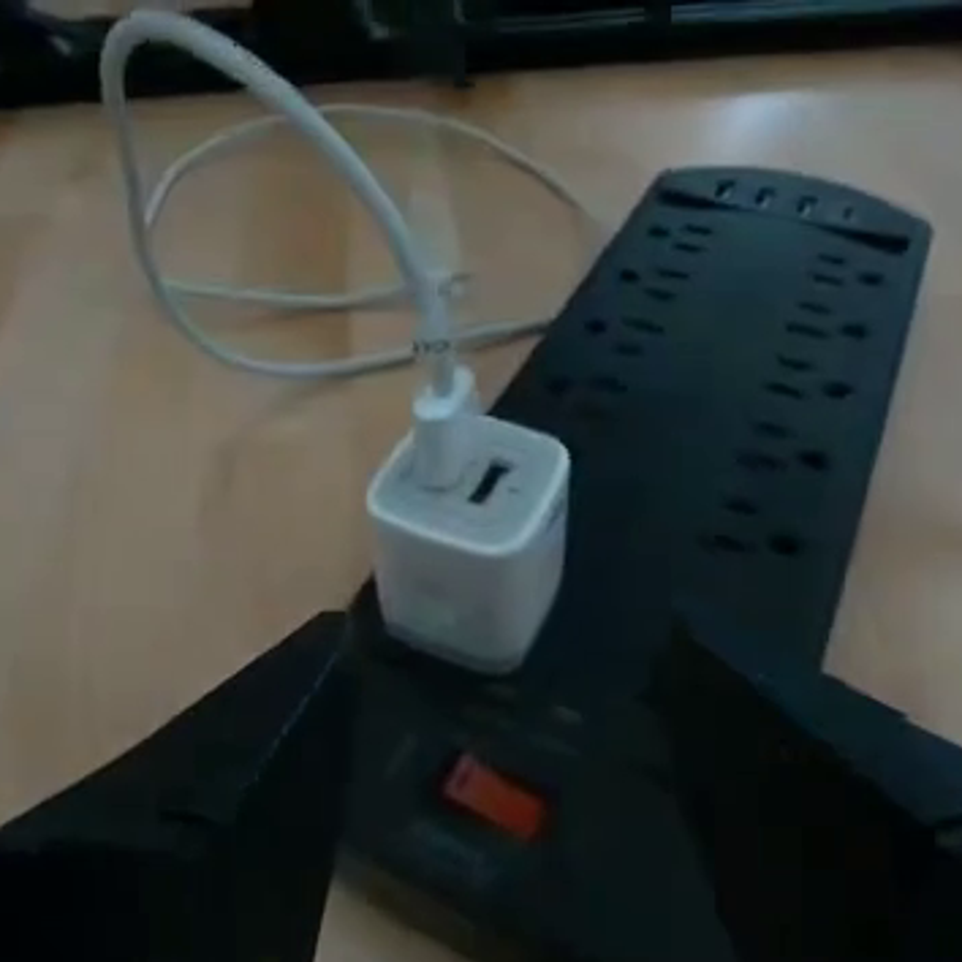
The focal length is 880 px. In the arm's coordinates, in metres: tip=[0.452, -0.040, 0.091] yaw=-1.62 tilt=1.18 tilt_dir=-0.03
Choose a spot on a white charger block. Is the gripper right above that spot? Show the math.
White charger block: pixel (468, 533)
Spot straight below the gripper: (493, 873)
Error right in the image ≈ -0.003 m
Error up in the image ≈ 0.043 m
Image right, in the arm's axes = (cos(yaw), sin(yaw)) = (cos(-1.62), sin(-1.62)) = (-0.049, -0.999)
Image up, in the arm's axes = (-sin(yaw), cos(yaw)) = (0.999, -0.049)
Move = error right · image right + error up · image up = -0.003 · (-0.049, -0.999) + 0.043 · (0.999, -0.049) = (0.043, 0.001) m
New position = tip + move = (0.452, -0.040) + (0.043, 0.001) = (0.495, -0.039) m
Distance to move = √(0.043² + 0.001²) = 0.043 m
Lined up (within 0.02 m)? 0.043 ≥ 0.02, so no
